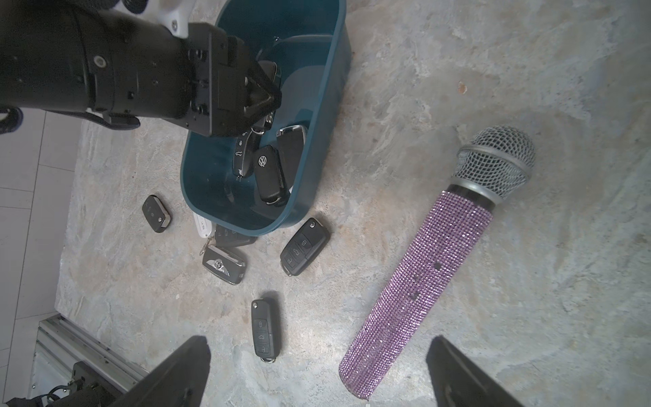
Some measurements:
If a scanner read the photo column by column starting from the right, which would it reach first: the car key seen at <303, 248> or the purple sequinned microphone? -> the purple sequinned microphone
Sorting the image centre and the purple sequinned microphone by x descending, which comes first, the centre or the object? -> the object
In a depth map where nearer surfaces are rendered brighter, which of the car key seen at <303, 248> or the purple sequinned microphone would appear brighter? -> the purple sequinned microphone
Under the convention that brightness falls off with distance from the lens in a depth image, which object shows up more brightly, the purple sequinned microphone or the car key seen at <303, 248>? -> the purple sequinned microphone
